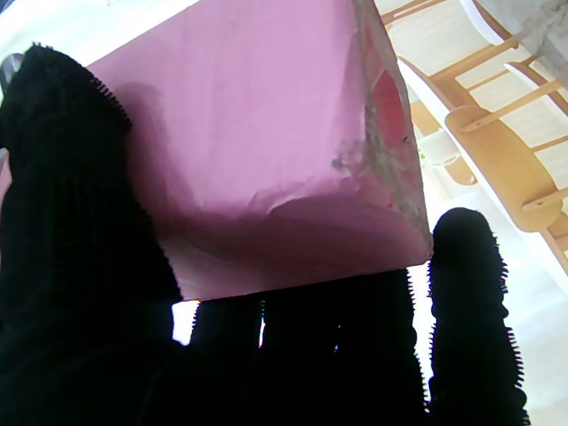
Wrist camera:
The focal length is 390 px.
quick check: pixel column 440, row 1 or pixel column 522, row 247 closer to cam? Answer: Pixel column 522, row 247
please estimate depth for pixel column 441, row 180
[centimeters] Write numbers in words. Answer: Forty-two centimetres
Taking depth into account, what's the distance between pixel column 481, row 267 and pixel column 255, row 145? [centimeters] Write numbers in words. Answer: Seven centimetres
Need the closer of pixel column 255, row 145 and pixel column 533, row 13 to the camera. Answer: Pixel column 255, row 145
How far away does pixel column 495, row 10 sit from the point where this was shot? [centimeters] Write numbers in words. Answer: Forty-nine centimetres
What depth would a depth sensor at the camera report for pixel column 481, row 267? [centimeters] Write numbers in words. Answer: Ten centimetres
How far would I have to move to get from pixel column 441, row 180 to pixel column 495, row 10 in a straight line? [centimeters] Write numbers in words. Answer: Twenty-five centimetres
